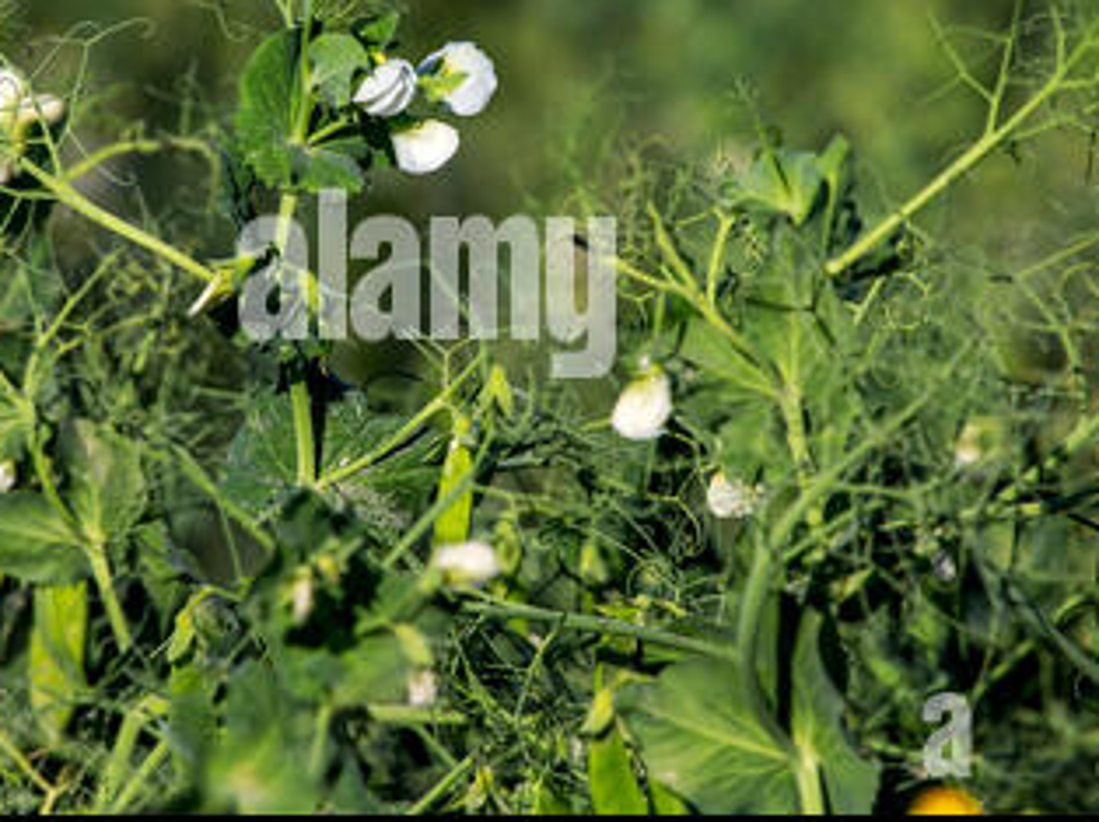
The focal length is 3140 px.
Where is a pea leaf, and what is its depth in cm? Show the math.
Position in the image: (708, 739)
Edge pixels: (652, 683), (782, 813)
Apparent span = √((782 - 652)² + (813 - 683)²) = 184 px
Physical span ≈ 4.3 cm
Depth = focal length × physical span / apparent span = 3140 × 4.3 / 184 = 73.4 cm
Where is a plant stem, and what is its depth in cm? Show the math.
Position in the image: (302, 369)
Edge pixels: (281, 194), (309, 487)
Apparent span = √((309 - 281)² + (487 - 194)²) = 294 px
Physical span ≈ 7.5 cm
Depth = focal length × physical span / apparent span = 3140 × 7.5 / 294 = 80.1 cm
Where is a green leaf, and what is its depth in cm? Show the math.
Position in the image: (341, 445)
Edge pixels: (232, 449), (435, 470)
Apparent span = √((435 - 232)² + (470 - 449)²) = 204 px
Physical span ≈ 5.3 cm
Depth = focal length × physical span / apparent span = 3140 × 5.3 / 204 = 81.6 cm
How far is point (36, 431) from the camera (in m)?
0.839
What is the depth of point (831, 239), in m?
0.784
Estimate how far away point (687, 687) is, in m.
0.746
